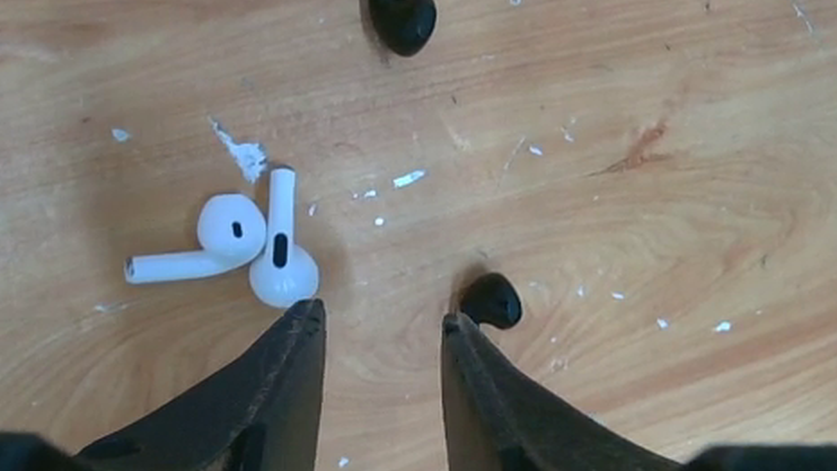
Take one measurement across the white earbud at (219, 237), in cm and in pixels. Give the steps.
Actual size ≈ 2.8 cm
Edge pixels: (161, 281), (258, 209)
Size in pixels = √((258 − 161)² + (281 − 209)²) = 121 px
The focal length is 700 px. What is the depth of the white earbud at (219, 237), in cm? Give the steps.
Depth = focal length × actual size ÷ size in pixels = 700 × 2.8 ÷ 121 = 16.2 cm
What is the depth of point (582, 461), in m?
0.071
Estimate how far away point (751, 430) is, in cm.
24.6
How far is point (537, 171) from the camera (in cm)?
19.4
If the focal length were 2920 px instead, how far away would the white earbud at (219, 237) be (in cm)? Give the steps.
Depth = focal length × actual size ÷ size in pixels = 2920 × 2.8 ÷ 121 = 67.6 cm
